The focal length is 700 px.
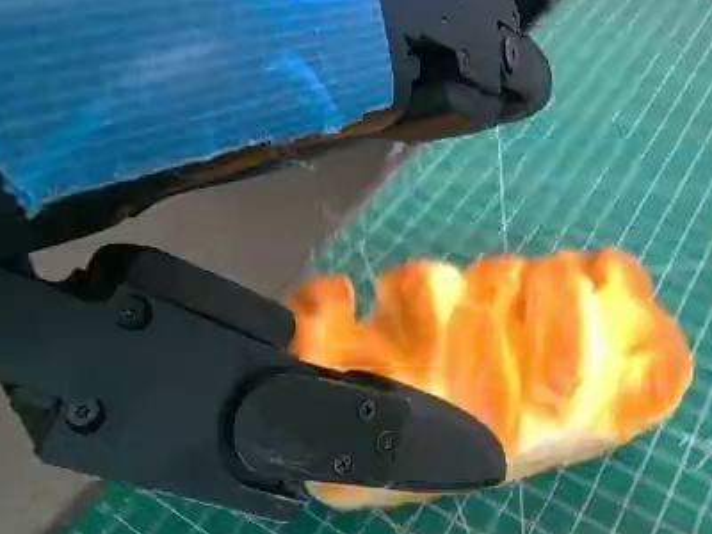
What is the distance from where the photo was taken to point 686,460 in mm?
190

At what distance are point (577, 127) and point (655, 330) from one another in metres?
0.135

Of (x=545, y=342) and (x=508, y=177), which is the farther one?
(x=508, y=177)

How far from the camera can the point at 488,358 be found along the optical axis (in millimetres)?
158

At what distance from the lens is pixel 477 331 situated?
0.530 feet

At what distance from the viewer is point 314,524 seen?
18.3cm

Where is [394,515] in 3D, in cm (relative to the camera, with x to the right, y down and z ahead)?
(1.0, 6.7, 18.4)

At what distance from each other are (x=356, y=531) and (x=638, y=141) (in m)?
0.193

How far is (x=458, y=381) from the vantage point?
6.18 inches

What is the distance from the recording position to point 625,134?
11.09 inches

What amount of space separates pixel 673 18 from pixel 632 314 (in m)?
0.228

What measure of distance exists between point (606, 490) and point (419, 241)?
10.6cm

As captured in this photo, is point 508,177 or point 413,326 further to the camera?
point 508,177

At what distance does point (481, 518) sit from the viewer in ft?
0.599

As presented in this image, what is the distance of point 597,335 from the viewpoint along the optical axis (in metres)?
0.162

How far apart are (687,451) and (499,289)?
80mm

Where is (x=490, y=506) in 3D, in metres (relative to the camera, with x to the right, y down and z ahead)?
(0.037, 0.065, 0.185)

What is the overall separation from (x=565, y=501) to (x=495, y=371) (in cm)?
5.6

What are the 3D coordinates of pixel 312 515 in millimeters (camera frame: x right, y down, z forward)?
(-12, 67, 185)

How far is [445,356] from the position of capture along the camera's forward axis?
0.160 m
